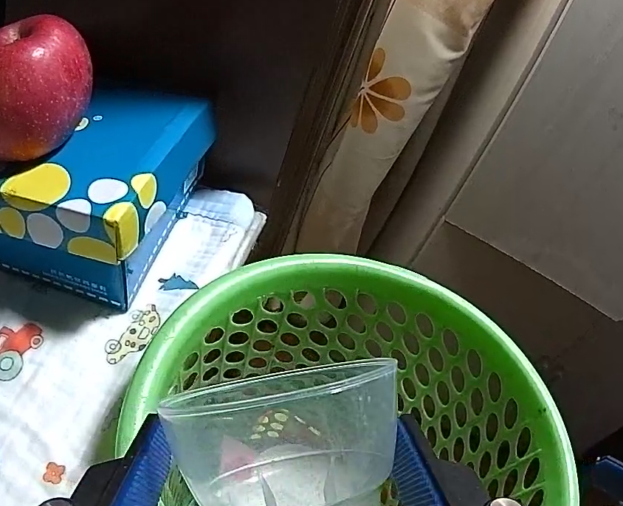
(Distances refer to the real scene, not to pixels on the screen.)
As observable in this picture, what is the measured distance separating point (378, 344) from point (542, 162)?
14.46 inches

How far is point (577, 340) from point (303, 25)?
703mm

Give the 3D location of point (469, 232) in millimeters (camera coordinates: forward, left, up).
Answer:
(628, -226, 33)

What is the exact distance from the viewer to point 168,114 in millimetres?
297

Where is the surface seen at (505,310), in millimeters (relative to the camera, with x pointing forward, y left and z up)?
(705, -324, -89)

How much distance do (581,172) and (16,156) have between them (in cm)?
60.2

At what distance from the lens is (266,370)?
33.5cm

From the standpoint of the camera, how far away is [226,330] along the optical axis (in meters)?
0.27

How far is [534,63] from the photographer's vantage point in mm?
463

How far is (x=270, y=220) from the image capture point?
414mm

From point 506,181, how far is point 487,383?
348 millimetres

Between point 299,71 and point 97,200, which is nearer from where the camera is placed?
point 97,200

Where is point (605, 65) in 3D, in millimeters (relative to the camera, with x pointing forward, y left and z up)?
(422, -347, 232)

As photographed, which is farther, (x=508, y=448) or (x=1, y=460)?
(x=508, y=448)

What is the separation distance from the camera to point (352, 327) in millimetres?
328

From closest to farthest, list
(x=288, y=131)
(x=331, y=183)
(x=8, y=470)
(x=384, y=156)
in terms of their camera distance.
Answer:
(x=8, y=470) < (x=288, y=131) < (x=384, y=156) < (x=331, y=183)

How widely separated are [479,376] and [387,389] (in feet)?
0.76

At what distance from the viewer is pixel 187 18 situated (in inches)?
11.74

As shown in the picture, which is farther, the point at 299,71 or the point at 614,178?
the point at 614,178

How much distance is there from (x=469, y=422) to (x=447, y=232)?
0.37 m

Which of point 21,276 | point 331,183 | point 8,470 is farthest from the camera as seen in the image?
point 331,183

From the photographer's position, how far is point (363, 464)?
0.326 feet

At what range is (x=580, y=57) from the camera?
1.411ft
